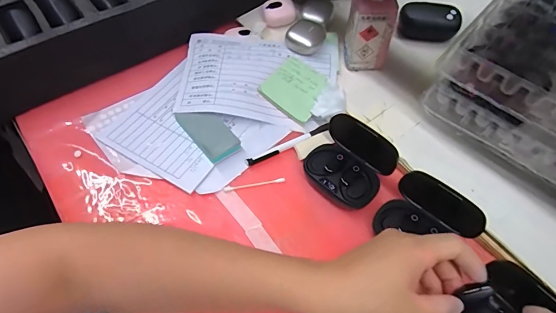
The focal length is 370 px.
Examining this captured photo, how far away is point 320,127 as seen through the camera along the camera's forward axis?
0.48 m

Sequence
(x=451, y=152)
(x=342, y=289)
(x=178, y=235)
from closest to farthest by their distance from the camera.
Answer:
(x=342, y=289), (x=178, y=235), (x=451, y=152)

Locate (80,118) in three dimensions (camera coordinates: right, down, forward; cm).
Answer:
(-24.4, -4.7, 45.8)

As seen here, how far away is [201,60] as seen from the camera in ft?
1.68

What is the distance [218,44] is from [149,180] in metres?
0.22

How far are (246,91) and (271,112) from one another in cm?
4.2

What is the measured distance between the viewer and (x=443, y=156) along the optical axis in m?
0.45

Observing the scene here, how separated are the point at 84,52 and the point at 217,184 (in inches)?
9.79

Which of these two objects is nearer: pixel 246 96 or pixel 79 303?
pixel 79 303

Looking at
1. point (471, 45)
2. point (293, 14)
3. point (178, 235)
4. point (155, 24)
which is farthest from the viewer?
point (293, 14)

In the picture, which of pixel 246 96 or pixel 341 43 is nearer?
pixel 246 96

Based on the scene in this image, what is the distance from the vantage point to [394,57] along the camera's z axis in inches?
21.28

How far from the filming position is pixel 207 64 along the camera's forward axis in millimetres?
507

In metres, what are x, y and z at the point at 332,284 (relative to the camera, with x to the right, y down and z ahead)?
(0.041, 0.097, 0.282)

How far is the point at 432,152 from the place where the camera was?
17.77 inches

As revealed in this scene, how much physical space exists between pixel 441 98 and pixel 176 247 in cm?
32.3

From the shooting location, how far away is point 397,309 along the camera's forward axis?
276 millimetres

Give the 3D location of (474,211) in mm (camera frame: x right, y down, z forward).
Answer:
(187, 52, 352)

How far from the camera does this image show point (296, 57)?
0.52 metres

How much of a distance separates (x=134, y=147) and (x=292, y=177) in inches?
7.63

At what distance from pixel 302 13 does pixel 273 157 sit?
244mm

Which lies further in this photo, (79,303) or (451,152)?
(451,152)

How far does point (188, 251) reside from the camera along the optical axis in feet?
0.98
